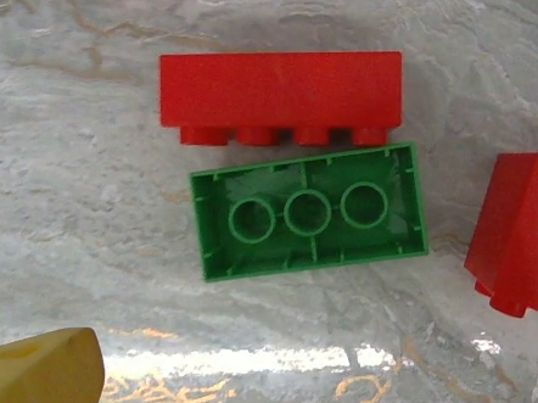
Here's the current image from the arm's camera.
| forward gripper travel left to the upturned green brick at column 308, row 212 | 54mm |
